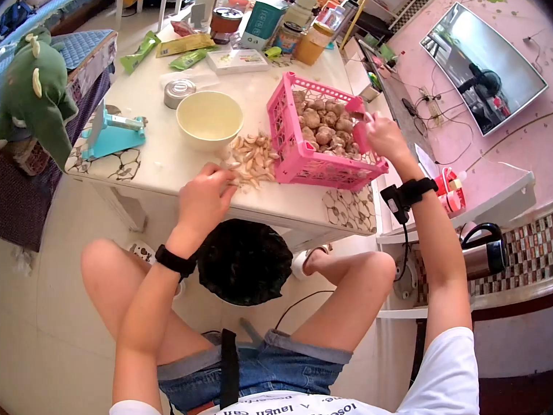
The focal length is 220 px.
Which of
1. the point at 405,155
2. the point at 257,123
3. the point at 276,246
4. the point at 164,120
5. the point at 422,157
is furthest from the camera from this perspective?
the point at 422,157

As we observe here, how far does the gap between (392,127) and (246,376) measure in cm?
51.1

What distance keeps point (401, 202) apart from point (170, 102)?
1.544ft

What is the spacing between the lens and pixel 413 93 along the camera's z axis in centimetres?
156.9

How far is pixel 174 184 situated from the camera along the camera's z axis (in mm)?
342

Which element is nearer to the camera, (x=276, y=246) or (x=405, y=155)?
(x=405, y=155)

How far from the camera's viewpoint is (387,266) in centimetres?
47.3

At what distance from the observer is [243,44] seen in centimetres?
55.4

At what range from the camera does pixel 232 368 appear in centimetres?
32.0

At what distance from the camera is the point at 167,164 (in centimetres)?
35.2

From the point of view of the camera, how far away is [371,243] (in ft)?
3.92

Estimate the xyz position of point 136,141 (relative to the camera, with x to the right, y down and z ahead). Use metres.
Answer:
(-0.251, -0.122, 0.332)

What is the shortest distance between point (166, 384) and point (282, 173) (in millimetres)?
457

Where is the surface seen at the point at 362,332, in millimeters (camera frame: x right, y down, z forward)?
(201, 287, 428)

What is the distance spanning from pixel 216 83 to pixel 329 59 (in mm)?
595

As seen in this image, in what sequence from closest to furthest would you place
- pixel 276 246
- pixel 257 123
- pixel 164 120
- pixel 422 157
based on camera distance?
pixel 164 120 < pixel 257 123 < pixel 276 246 < pixel 422 157

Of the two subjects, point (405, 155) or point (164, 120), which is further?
point (164, 120)

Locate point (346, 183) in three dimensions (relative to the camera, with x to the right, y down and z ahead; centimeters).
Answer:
(15.9, -5.6, 48.7)

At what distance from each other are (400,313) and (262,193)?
1.08 meters

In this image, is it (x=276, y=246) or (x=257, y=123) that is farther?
(x=276, y=246)

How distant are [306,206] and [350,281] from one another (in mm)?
224

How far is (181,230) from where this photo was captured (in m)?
0.29

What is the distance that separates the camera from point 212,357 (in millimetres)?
336
